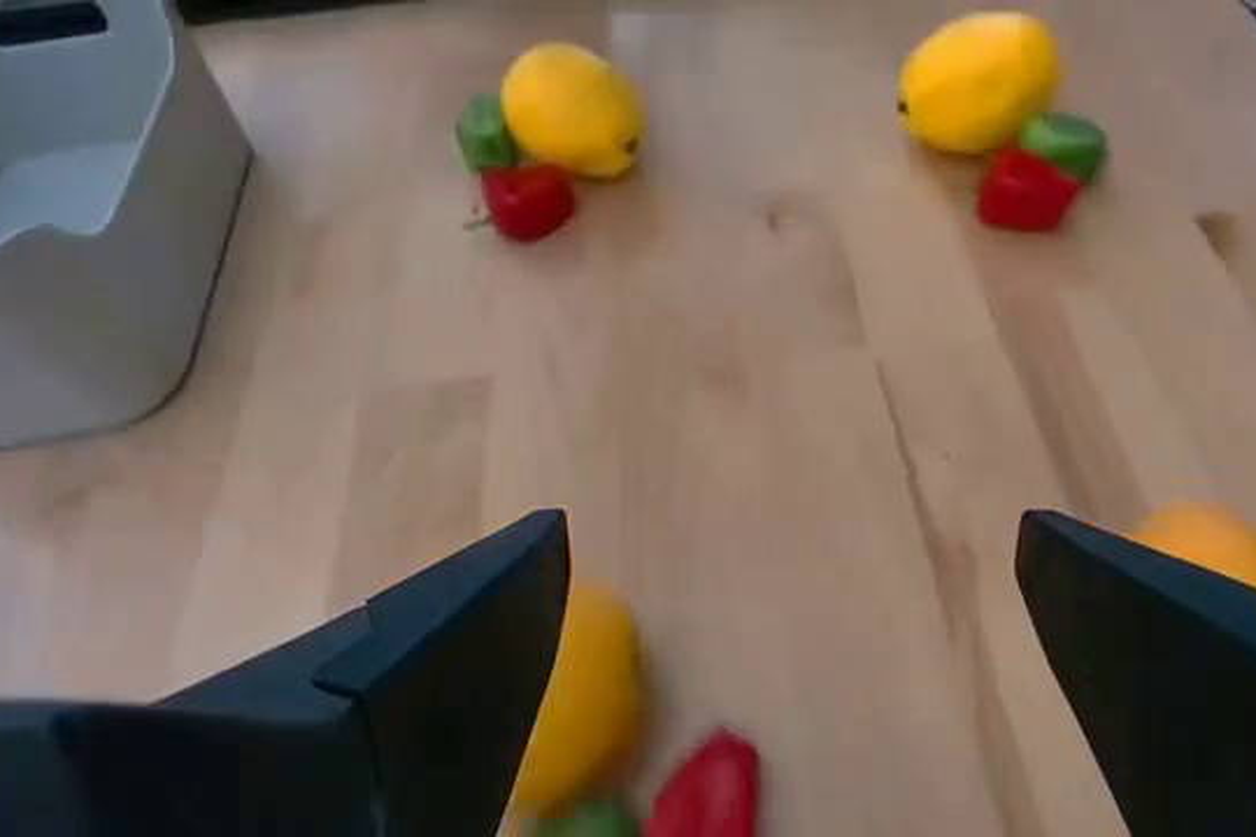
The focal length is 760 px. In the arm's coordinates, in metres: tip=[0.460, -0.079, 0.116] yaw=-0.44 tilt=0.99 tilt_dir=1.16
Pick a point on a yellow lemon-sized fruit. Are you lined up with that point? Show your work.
Yellow lemon-sized fruit: at (571, 103)
Where the gripper would land if lowered straight down: (792, 755)
Gap right in the picture ~ -0.079 m
Gap up in the picture ~ 0.240 m
Picture right, in the arm's axes = (cos(yaw), sin(yaw)) = (cos(-0.44), sin(-0.44)) = (0.905, -0.426)
Picture up, in the arm's axes = (-sin(yaw), cos(yaw)) = (0.426, 0.905)
Move = gap right * picture right + gap up * picture up = -0.079 * (0.905, -0.426) + 0.240 * (0.426, 0.905) = (0.031, 0.251) m
Target = tip + move = (0.460, -0.079) + (0.031, 0.251) = (0.491, 0.172) m
Length of the move = sqrt(0.031**2 + 0.251**2) = 0.253 m
Lined up (within 0.02 m)? 0.253 >= 0.02, so no
